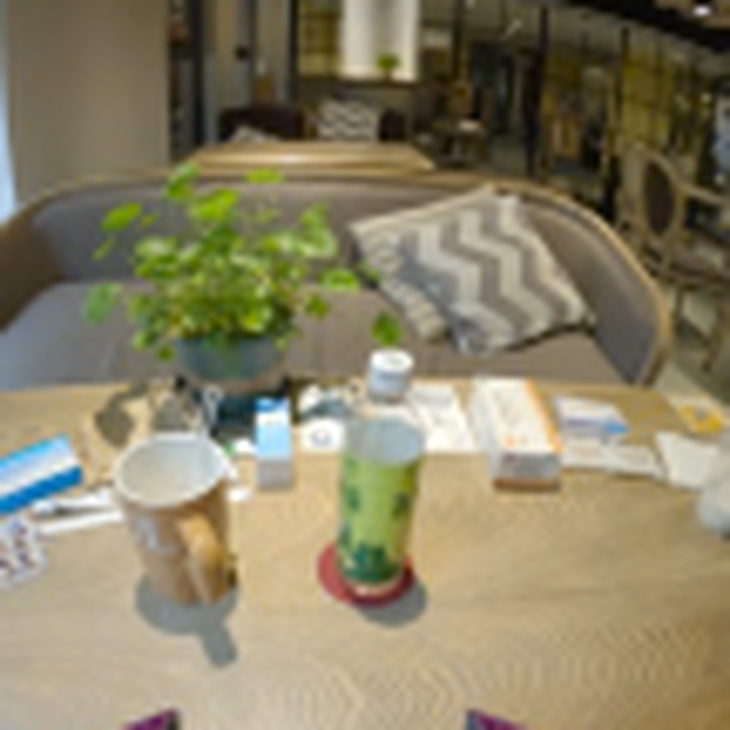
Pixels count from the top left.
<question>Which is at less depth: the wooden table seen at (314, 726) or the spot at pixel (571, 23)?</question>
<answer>The wooden table seen at (314, 726) is nearer the lens.</answer>
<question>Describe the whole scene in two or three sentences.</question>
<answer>A wooden table holds a mug, a bottle with a green pattern on a round coaster, a leafy potted plant, and an assortment of small boxes and papers. Behind it is a curved grey sofa with a zigzag-patterned cushion. Further back is a dim indoor space with more furniture.</answer>
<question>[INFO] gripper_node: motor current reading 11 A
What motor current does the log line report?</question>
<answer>The log line reports a motor current of 11 A.</answer>
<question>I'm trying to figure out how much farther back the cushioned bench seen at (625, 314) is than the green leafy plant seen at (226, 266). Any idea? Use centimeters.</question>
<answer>The cushioned bench seen at (625, 314) is farther by 80 cm.</answer>
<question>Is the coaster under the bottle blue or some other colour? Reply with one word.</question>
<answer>Red</answer>
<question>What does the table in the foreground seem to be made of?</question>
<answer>It seems to be made of wood.</answer>
